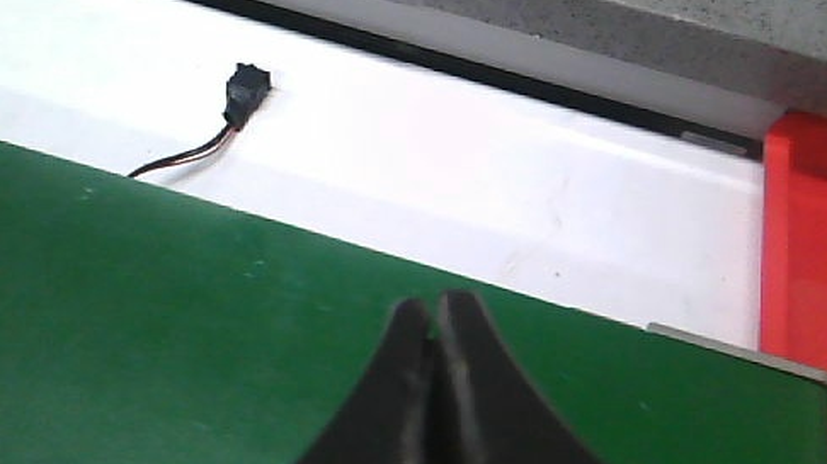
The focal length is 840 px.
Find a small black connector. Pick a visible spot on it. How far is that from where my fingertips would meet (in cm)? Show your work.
Where the fingertips would meet: pixel (449, 363), depth: about 11.7 cm
Small black connector: pixel (250, 84), depth: about 48.9 cm
Forward = object depth - fingertip depth = 48.9 - 11.7 = 37.2 cm
Right of the fingertips: about -10.7 cm
Down from the fingertips: about -6.1 cm
Straight-line distance = sqrt(forward^2 + right^2 + down^2) = sqrt(37.2^2 + (-10.7)^2 + (-6.1)^2) = 39.2 cm
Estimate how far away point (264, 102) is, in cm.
49.3
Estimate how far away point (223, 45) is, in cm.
52.1
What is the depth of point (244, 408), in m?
0.31
